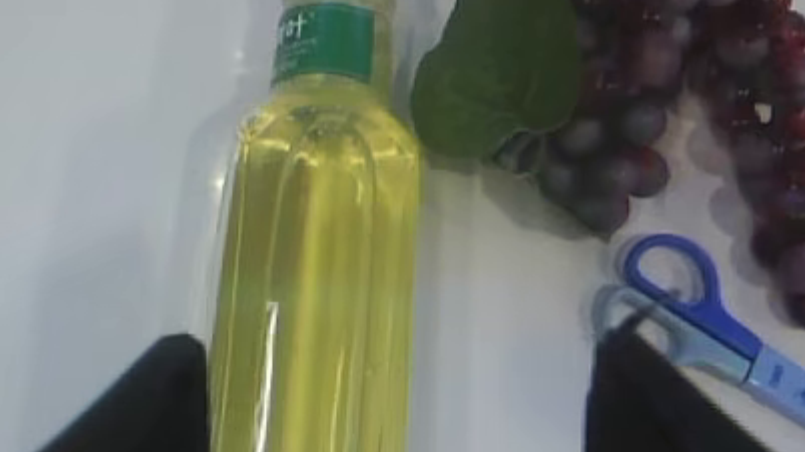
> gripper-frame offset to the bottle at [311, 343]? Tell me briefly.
You'd move 2.3 cm left, 7.9 cm down and 13.7 cm forward.
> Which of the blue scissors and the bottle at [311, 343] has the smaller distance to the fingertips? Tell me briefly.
The bottle.
